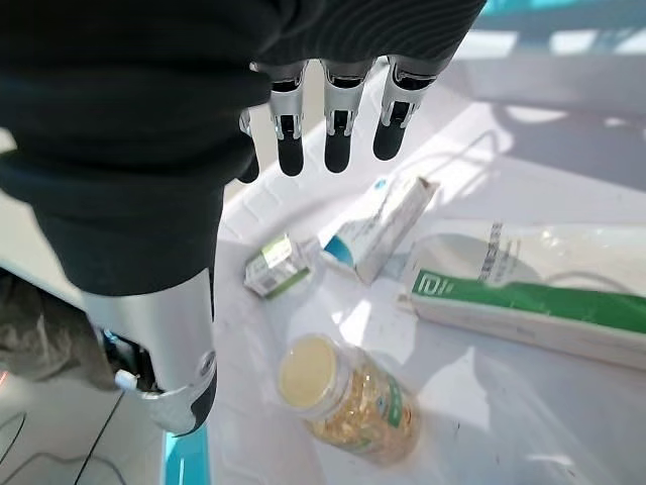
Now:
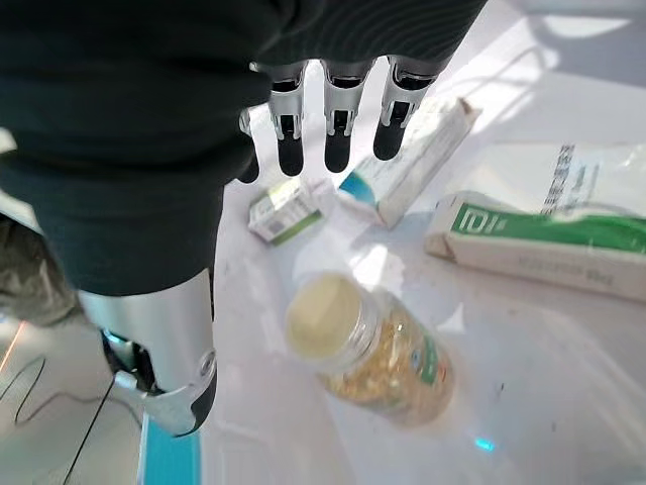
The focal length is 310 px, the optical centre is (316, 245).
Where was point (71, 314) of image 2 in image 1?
[64, 369]
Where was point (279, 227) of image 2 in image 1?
[271, 283]
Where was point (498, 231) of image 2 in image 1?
[447, 294]
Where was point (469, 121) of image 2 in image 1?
[429, 194]
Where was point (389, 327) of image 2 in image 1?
[359, 378]
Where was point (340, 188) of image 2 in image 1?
[325, 250]
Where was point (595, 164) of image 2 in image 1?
[517, 240]
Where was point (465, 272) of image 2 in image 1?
[428, 326]
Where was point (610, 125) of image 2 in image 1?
[536, 202]
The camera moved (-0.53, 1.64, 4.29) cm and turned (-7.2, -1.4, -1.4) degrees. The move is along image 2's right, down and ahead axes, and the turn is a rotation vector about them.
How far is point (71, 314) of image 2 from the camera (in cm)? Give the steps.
Match in image 1: (64, 369)
Lens distortion: small
Without the rotation = (64, 369) rotated by (7.2, 1.4, 1.4) degrees = (83, 318)
Shift in x = 83 - 71 = 12 px
Pixels from centre = 83 - 316 = -233 px
Depth = (focal length · move right - pixels from centre · move ahead) / shift = (310 · (-0.53) - (-233) · 4.29) / 12 = (-164.3 - (-999.57)) / 12 = 835.27 / 12 = 69.6 cm
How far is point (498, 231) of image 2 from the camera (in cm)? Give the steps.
Match in image 1: (447, 294)
Lens distortion: small
Without the rotation = (447, 294) rotated by (7.2, 1.4, 1.4) degrees = (454, 258)
Shift in x = 454 - 498 = -44 px
Pixels from centre = 454 - 316 = 138 px
Depth = (focal length · move right - pixels from centre · move ahead) / shift = (310 · (-0.53) - 138 · 4.29) / (-44) = (-164.3 - 592.02) / (-44) = -756.32 / (-44) = 17.2 cm
